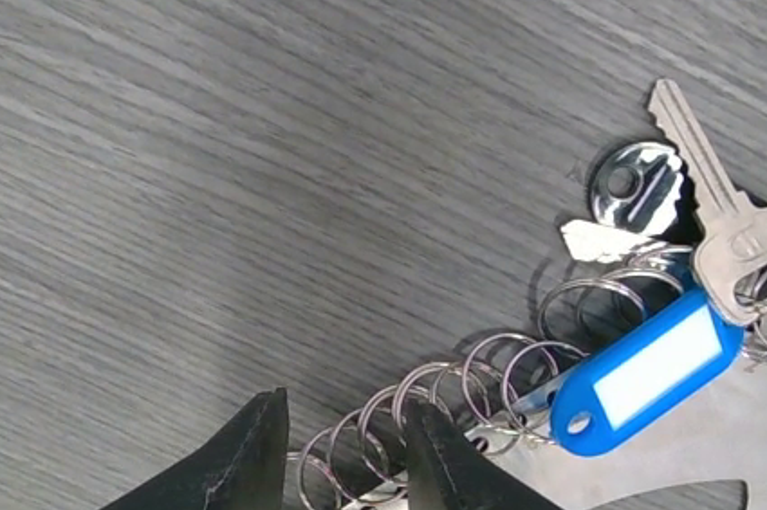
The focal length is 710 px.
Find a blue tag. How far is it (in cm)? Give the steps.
Location: (639, 377)
Endpoints: (554, 435), (722, 319)
Size in pixels = √((722 − 554)² + (435 − 319)²) = 204 px
Physical size ≈ 4.2 cm
Depth = focal length × physical size / size in pixels = 710 × 4.2 / 204 = 14.6 cm
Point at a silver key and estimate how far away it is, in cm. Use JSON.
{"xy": [748, 242], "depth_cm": 14.3}
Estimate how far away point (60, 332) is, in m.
0.161
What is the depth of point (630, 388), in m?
0.145
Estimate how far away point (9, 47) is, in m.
0.145
